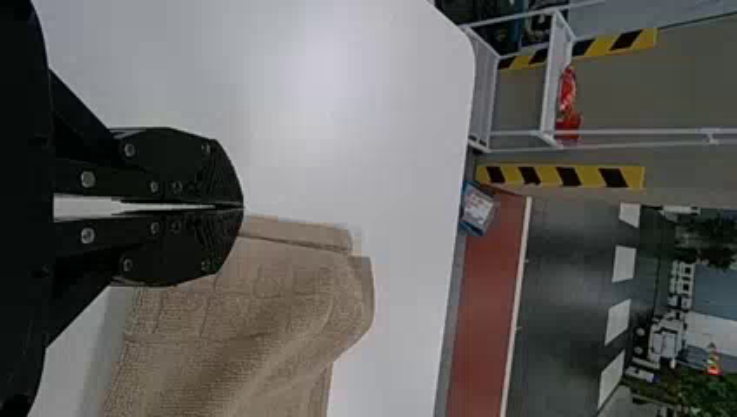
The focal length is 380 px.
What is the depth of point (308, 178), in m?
0.301
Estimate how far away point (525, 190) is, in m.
2.279
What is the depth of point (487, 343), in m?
2.536
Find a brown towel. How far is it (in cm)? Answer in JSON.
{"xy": [239, 336], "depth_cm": 25.3}
